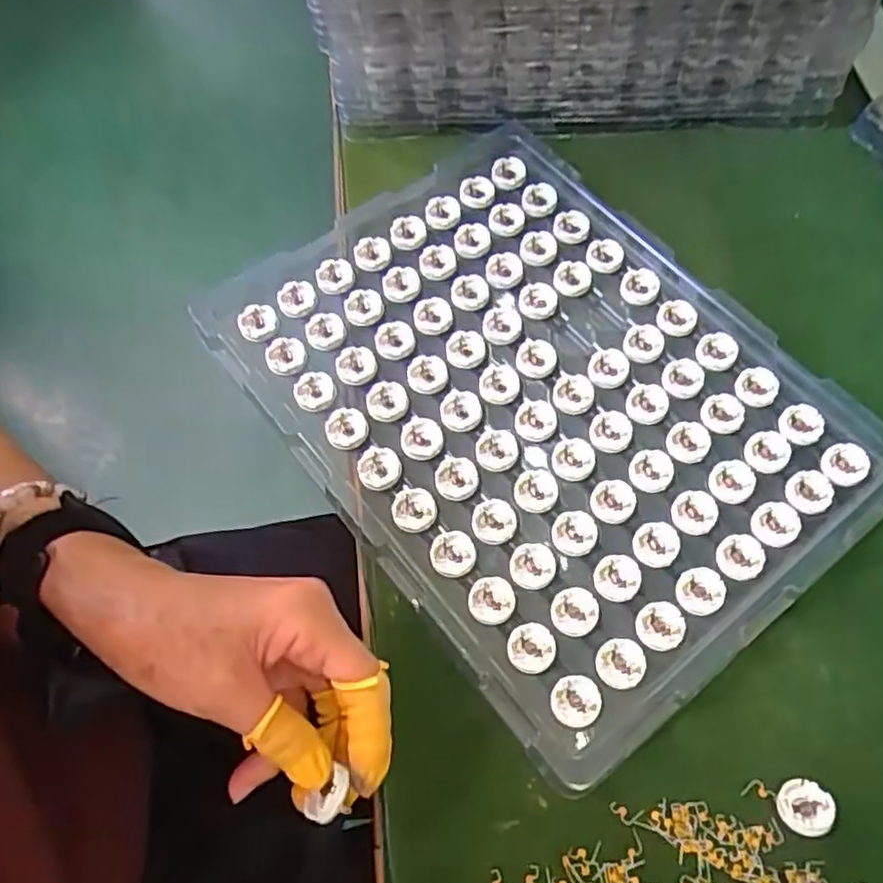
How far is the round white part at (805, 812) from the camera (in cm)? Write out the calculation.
Endpoints: (775, 808), (837, 808)
True size ≈ 2.7 cm
Size in pixels = 837 − 775 = 62 px
Focal length ≈ 690 px
Distance from the camera = focal length × true size / size in pixels = 690 × 2.7 / 62 = 30.0 cm
